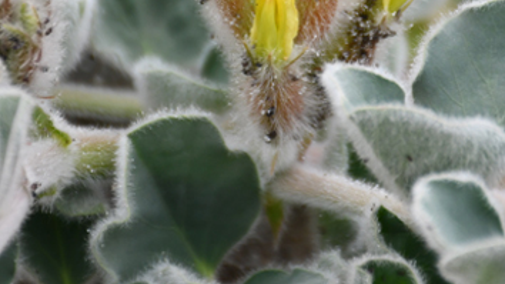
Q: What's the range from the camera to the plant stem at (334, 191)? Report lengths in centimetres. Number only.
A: 24.8
